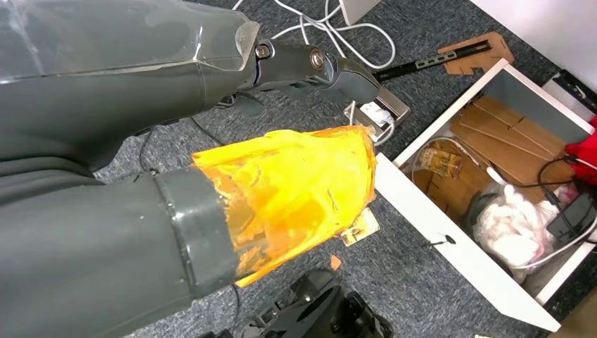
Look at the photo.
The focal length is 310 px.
Prompt: Is it pixel column 425, row 112 or pixel column 566, row 234 that's farther from the camera?
Response: Pixel column 425, row 112.

Prompt: From this vantage point, how far off is pixel column 523, row 96?
Response: 62.5 cm.

Prompt: Give the depth of pixel column 488, row 246 relative to the camera.
Response: 54.7 cm.

Prompt: From the camera, how far is pixel column 274, row 101?
Response: 76.1 cm.

Prompt: How far does the camera sit from pixel column 535, row 96?
Response: 60.4 cm.

Prompt: quick q: pixel column 529, row 122 under 200 cm from the cam? True or false?
Response: True.

